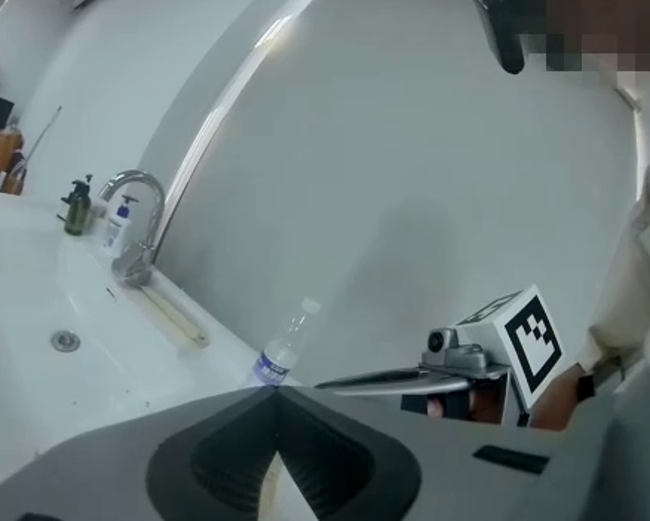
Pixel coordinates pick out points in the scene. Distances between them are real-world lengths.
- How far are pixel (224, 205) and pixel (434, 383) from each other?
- Looks like 73.1cm.
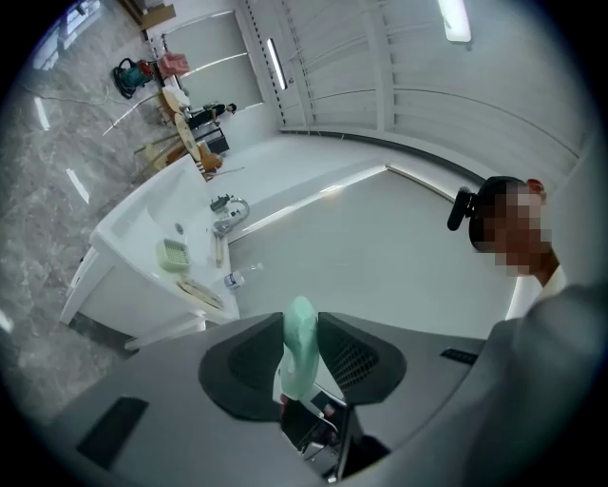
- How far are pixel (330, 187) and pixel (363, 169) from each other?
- Looks like 42.2cm.
